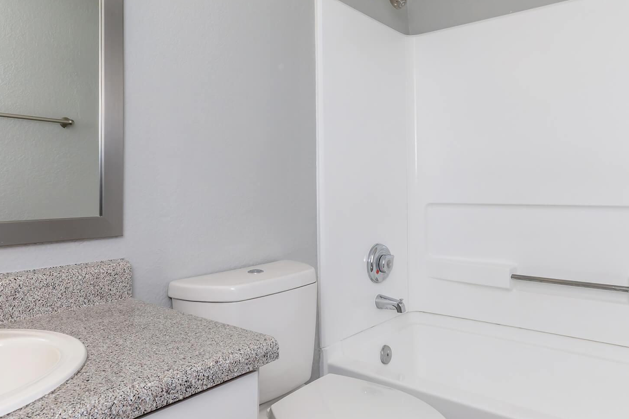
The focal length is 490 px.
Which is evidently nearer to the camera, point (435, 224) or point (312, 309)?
point (312, 309)

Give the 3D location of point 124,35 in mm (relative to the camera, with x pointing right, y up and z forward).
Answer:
(-495, 460, 1296)

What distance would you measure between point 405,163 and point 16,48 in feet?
5.50

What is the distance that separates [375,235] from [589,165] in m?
0.92

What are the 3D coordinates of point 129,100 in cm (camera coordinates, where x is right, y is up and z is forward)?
(-49, 29, 132)

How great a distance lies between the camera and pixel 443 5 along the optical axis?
2326mm

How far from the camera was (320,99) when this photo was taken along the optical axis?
1901mm

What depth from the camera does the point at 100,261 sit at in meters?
1.26

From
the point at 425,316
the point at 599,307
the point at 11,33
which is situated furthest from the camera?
the point at 425,316

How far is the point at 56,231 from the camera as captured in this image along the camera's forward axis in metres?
1.17

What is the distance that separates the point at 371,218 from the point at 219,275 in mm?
859

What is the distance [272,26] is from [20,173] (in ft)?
3.15

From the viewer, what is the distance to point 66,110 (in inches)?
47.3

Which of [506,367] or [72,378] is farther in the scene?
[506,367]

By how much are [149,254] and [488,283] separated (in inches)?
56.5

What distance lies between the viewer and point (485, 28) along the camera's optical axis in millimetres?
2104

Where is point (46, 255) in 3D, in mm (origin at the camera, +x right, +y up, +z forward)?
(-608, -103, 1170)

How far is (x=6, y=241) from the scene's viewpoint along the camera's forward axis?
3.61ft

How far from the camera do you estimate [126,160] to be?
4.32ft

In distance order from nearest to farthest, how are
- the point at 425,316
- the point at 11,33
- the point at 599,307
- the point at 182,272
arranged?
1. the point at 11,33
2. the point at 182,272
3. the point at 599,307
4. the point at 425,316

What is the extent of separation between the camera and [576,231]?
190 centimetres

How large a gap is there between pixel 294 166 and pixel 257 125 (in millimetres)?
226
